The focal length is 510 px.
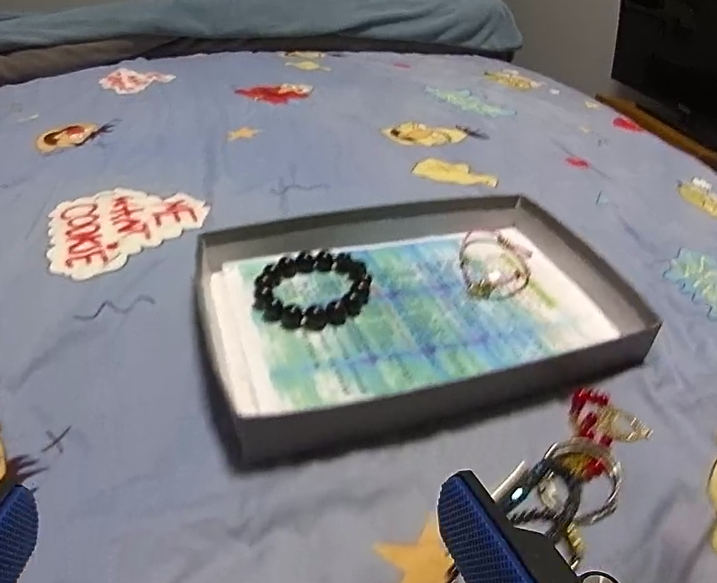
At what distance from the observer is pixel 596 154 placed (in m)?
0.729

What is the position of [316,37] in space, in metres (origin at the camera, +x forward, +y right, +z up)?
(1.152, -0.072, 0.622)

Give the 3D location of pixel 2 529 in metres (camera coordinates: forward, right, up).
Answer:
(0.071, -0.065, -0.044)

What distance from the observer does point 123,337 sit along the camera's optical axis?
0.312m

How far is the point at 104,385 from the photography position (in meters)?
0.278

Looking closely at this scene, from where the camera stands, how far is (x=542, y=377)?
29.2 cm

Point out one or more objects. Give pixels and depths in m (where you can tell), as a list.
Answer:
- black bead bracelet (313, 289)
- grey tray (232, 400): 0.239 m
- dark screen (699, 58)
- thin pink cord bracelet (495, 264)
- rolled duvet (199, 32): 1.057 m

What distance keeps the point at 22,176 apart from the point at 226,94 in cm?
39.1

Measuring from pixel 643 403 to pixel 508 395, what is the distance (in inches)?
4.16

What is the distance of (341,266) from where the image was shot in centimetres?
39.4

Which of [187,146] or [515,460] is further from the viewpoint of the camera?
[187,146]

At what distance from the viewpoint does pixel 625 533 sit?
229 mm

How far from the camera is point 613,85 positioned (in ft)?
5.676

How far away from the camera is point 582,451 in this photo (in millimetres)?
266

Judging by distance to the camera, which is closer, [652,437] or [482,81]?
[652,437]

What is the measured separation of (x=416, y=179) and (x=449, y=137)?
182mm

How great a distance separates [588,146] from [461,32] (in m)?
0.671

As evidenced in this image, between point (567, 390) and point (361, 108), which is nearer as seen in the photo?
point (567, 390)
